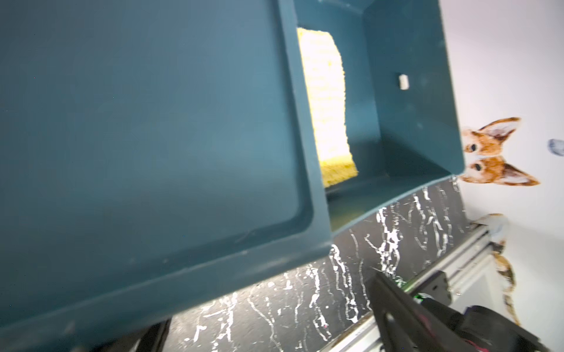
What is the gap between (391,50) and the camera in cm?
21.0

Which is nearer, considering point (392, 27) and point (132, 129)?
point (132, 129)

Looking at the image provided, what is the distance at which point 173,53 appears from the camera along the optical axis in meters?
0.07

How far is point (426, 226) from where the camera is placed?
0.42m

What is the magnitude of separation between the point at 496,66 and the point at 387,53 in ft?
1.38

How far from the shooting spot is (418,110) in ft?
0.67

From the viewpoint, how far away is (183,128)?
0.227 ft

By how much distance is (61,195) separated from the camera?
0.05m

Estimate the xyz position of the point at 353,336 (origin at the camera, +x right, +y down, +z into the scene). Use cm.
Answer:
(13.7, 26.9, 34.4)

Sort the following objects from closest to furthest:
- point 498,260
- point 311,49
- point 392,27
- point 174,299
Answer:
point 174,299, point 311,49, point 392,27, point 498,260

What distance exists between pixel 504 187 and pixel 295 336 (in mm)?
566

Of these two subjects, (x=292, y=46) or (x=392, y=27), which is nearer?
(x=292, y=46)

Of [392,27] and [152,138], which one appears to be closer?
[152,138]

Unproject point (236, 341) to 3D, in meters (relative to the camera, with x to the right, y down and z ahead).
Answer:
(-0.054, 0.223, 0.275)

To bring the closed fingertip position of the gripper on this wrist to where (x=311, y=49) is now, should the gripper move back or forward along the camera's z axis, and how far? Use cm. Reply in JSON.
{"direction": "forward", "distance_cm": 4.5}

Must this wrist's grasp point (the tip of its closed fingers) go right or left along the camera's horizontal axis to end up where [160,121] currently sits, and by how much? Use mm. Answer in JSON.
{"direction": "left", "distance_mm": 39}

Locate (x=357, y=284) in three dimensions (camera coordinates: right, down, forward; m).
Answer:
(0.147, 0.189, 0.352)

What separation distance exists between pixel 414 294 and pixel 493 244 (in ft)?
1.01

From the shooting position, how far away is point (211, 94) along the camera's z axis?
69 mm

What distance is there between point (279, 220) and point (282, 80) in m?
0.05

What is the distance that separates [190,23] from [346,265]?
14.80 inches

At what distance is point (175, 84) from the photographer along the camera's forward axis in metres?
0.07

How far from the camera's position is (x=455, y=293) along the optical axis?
442 mm

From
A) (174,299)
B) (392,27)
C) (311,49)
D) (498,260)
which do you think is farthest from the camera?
(498,260)

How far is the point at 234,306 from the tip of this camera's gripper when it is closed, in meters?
0.23

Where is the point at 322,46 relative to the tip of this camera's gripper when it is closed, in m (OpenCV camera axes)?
(0.035, -0.138, 0.051)

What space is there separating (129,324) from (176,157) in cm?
4.6
